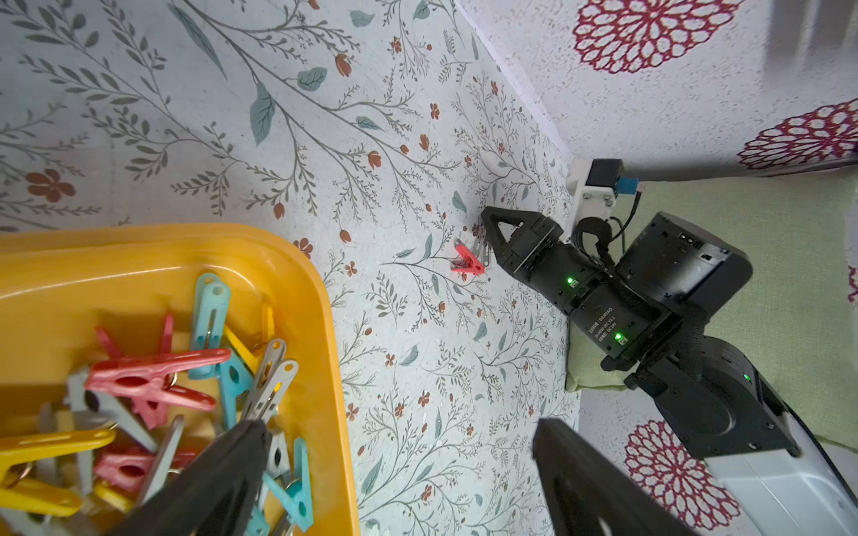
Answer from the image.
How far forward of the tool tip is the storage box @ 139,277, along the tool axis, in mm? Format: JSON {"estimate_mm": 78}
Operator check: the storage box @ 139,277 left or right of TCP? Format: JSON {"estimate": "left"}
